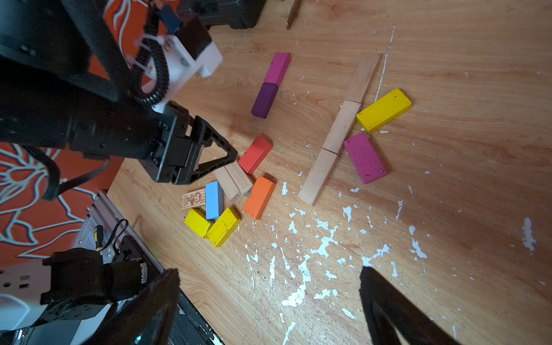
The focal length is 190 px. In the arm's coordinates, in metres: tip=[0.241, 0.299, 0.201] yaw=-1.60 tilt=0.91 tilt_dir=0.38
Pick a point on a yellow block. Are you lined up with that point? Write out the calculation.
Yellow block: pixel (394, 103)
Going straight down, the gripper lands at: (336, 257)
Offset right in the image ≈ 0.096 m
Offset up in the image ≈ 0.180 m
Image right, in the arm's axes = (cos(yaw), sin(yaw)) = (cos(-1.60), sin(-1.60)) = (-0.029, -1.000)
Image up, in the arm's axes = (-sin(yaw), cos(yaw)) = (1.000, -0.029)
Move = offset right × image right + offset up × image up = 0.096 × (-0.029, -1.000) + 0.180 × (1.000, -0.029) = (0.177, -0.101) m
Target = tip + move = (0.241, 0.299) + (0.177, -0.101) = (0.418, 0.198) m
Distance to move = √(0.177² + (-0.101)²) = 0.204 m
Lined up (within 0.02 m)? 0.204 ≥ 0.02, so no
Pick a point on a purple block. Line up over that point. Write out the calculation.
Purple block: pixel (366, 162)
Going straight down, the gripper lands at: (336, 257)
Offset right in the image ≈ 0.053 m
Offset up in the image ≈ 0.110 m
Image right, in the arm's axes = (cos(yaw), sin(yaw)) = (cos(-1.60), sin(-1.60)) = (-0.029, -1.000)
Image up, in the arm's axes = (-sin(yaw), cos(yaw)) = (1.000, -0.029)
Move = offset right × image right + offset up × image up = 0.053 × (-0.029, -1.000) + 0.110 × (1.000, -0.029) = (0.108, -0.056) m
Target = tip + move = (0.241, 0.299) + (0.108, -0.056) = (0.349, 0.243) m
Distance to move = √(0.108² + (-0.056)²) = 0.122 m
Lined up before the move (within 0.02 m)? 0.122 ≥ 0.02, so no
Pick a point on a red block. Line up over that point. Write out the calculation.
Red block: pixel (259, 149)
Going straight down, the gripper lands at: (336, 257)
Offset right in the image ≈ -0.105 m
Offset up in the image ≈ 0.155 m
Image right, in the arm's axes = (cos(yaw), sin(yaw)) = (cos(-1.60), sin(-1.60)) = (-0.029, -1.000)
Image up, in the arm's axes = (-sin(yaw), cos(yaw)) = (1.000, -0.029)
Move = offset right × image right + offset up × image up = -0.105 × (-0.029, -1.000) + 0.155 × (1.000, -0.029) = (0.158, 0.101) m
Target = tip + move = (0.241, 0.299) + (0.158, 0.101) = (0.399, 0.400) m
Distance to move = √(0.158² + 0.101²) = 0.188 m
Lined up before the move (within 0.02 m)? 0.188 ≥ 0.02, so no
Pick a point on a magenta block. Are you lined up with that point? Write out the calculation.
Magenta block: pixel (280, 61)
Going straight down, the gripper lands at: (336, 257)
Offset right in the image ≈ -0.064 m
Offset up in the image ≈ 0.315 m
Image right, in the arm's axes = (cos(yaw), sin(yaw)) = (cos(-1.60), sin(-1.60)) = (-0.029, -1.000)
Image up, in the arm's axes = (-sin(yaw), cos(yaw)) = (1.000, -0.029)
Move = offset right × image right + offset up × image up = -0.064 × (-0.029, -1.000) + 0.315 × (1.000, -0.029) = (0.317, 0.055) m
Target = tip + move = (0.241, 0.299) + (0.317, 0.055) = (0.558, 0.354) m
Distance to move = √(0.317² + 0.055²) = 0.322 m
Lined up (within 0.02 m)? 0.322 ≥ 0.02, so no
